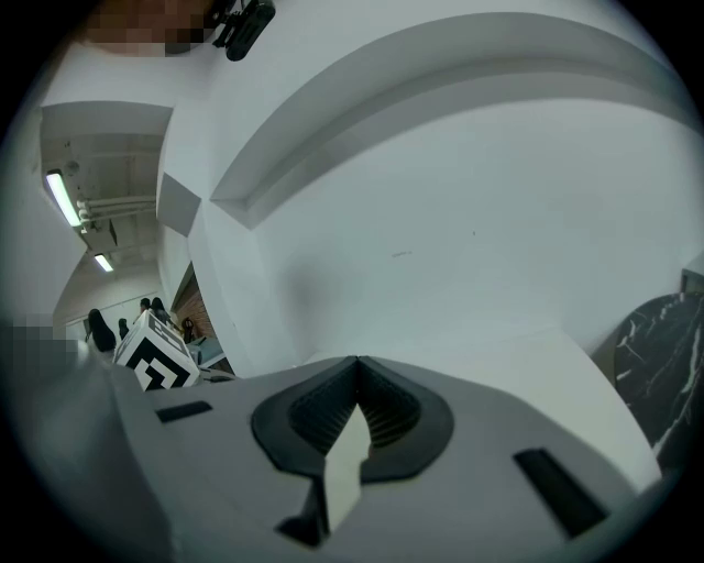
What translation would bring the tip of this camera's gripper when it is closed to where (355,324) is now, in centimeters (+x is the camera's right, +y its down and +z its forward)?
(0.9, 9.5, 40.8)

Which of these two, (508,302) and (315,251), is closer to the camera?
(508,302)

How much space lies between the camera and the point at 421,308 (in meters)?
0.409

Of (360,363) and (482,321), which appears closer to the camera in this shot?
(360,363)

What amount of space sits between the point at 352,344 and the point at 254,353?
395 mm

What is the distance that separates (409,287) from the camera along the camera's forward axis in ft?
1.349

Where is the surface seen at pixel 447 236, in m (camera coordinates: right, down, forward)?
(0.208, -0.094, 0.344)

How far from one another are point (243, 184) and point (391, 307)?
0.692 meters

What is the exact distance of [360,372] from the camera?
0.098 meters

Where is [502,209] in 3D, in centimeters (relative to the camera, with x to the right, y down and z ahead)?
(31.6, -14.9, 27.3)

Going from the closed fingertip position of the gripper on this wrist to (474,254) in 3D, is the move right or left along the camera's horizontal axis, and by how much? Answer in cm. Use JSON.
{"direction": "right", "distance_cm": 27.5}

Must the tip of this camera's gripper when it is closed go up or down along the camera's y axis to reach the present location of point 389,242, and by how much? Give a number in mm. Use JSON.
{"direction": "up", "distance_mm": 143}

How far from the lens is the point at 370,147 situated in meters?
0.360

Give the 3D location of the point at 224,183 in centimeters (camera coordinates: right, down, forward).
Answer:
(-46.8, -34.3, 45.7)

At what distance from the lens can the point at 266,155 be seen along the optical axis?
1.401 feet

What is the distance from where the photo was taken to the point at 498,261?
11.88 inches

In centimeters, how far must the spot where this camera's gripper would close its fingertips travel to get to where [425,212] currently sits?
36.0

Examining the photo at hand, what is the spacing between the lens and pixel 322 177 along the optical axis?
439 millimetres

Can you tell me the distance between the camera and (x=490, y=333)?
340 millimetres

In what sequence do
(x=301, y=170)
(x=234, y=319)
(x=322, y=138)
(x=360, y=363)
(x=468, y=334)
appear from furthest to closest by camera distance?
(x=234, y=319), (x=301, y=170), (x=322, y=138), (x=468, y=334), (x=360, y=363)

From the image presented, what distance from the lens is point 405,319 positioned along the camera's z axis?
1.431 feet

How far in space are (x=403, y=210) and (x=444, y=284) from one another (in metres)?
0.203

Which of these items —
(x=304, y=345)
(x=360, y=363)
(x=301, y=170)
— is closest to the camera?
(x=360, y=363)

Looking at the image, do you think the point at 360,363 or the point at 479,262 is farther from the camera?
the point at 479,262

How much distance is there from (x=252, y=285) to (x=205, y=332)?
190.2cm

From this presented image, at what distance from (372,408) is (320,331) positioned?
1.784ft
